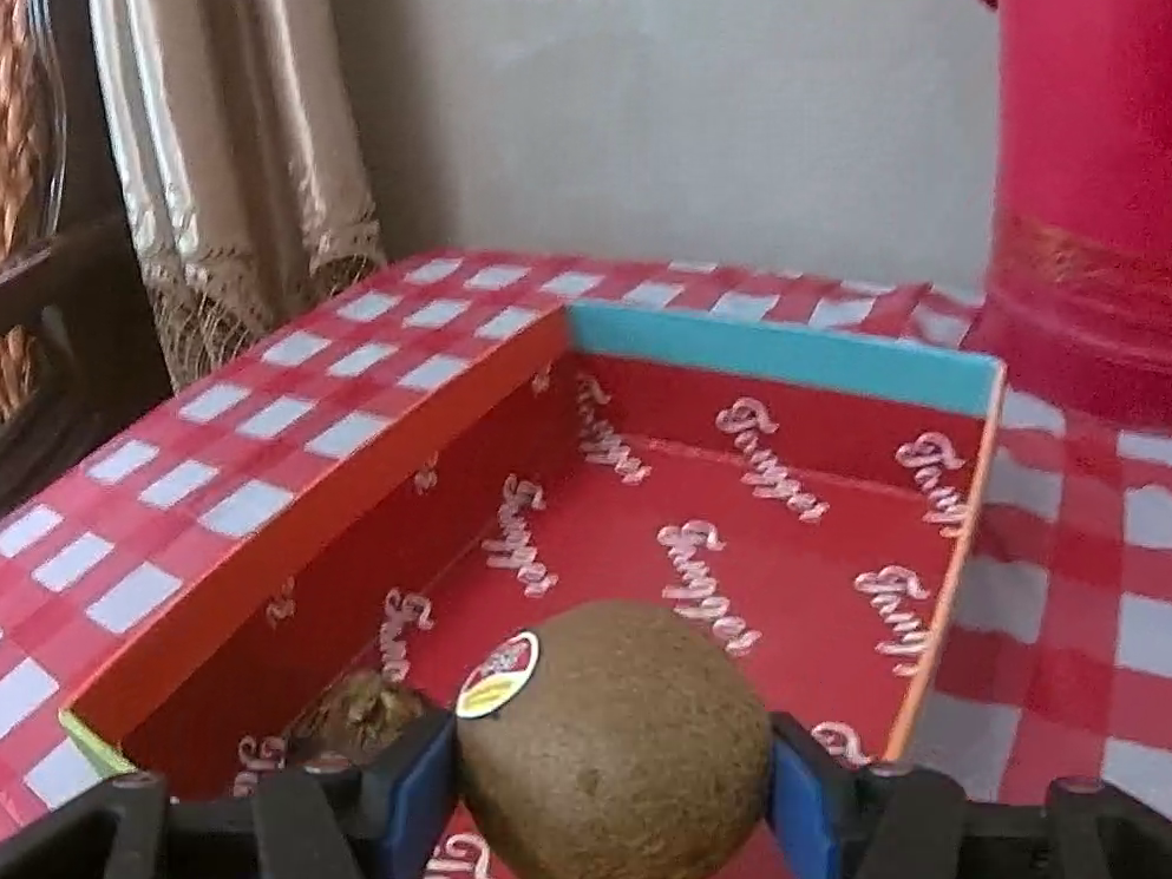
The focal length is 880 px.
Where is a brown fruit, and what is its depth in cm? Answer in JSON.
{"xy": [616, 782], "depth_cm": 11.0}
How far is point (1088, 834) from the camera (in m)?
0.074
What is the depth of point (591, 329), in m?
0.334
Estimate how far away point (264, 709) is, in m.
0.231
